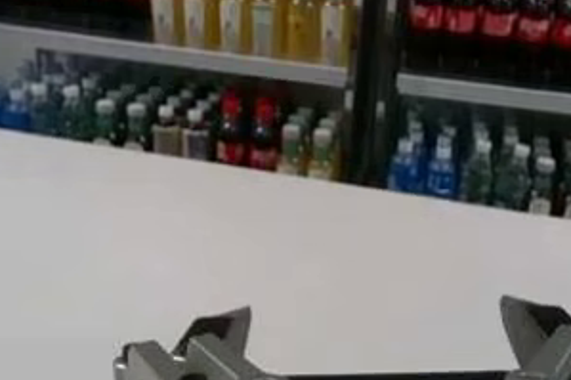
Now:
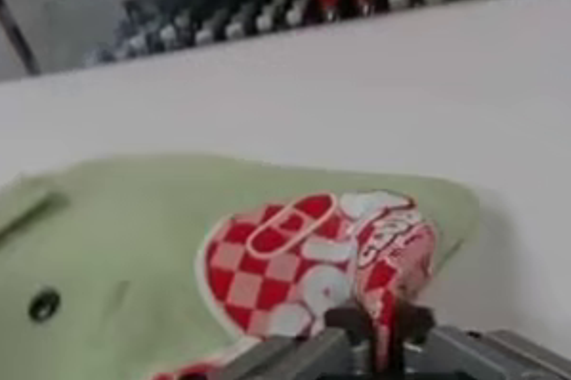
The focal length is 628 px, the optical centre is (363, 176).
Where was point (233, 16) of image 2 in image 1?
[139, 95]
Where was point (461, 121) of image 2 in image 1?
[281, 284]
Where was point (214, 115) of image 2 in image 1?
[92, 217]
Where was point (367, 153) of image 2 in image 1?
[203, 290]
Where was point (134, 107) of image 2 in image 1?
[23, 186]
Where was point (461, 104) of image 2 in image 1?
[287, 270]
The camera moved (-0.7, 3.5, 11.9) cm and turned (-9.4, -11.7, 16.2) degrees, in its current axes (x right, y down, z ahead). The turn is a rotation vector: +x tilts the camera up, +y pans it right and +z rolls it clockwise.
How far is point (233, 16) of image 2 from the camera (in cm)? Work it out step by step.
In image 1: (139, 95)
Lens distortion: small
Corrected for the turn = (139, 95) rotated by (9.4, 11.7, -16.2) degrees = (243, 43)
Shift in y = 43 - 16 = 27 px
Pixels from centre = 43 - 176 = -133 px
Depth = (focal length × move down - pixels from centre × move ahead) / shift = (628 × 3.5 - (-133) × 11.9) / 27 = (2198 - (-1582.7)) / 27 = 3780.7 / 27 = 140.0 cm
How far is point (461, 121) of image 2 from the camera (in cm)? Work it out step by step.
In image 1: (281, 284)
Lens distortion: small
Corrected for the turn = (281, 284) rotated by (9.4, 11.7, -16.2) degrees = (427, 181)
Shift in y = 181 - 121 = 60 px
Pixels from centre = 181 - 176 = 5 px
Depth = (focal length × move down - pixels from centre × move ahead) / shift = (628 × 3.5 - 5 × 11.9) / 60 = (2198 - 59.5) / 60 = 2138.5 / 60 = 35.6 cm
